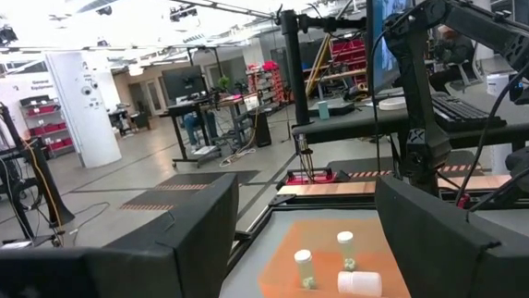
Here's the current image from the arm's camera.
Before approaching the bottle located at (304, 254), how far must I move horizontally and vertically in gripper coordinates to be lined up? Right: 25 mm, down: 290 mm
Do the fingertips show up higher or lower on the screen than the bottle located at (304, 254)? Higher
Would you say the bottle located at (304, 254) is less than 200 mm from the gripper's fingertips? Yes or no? No
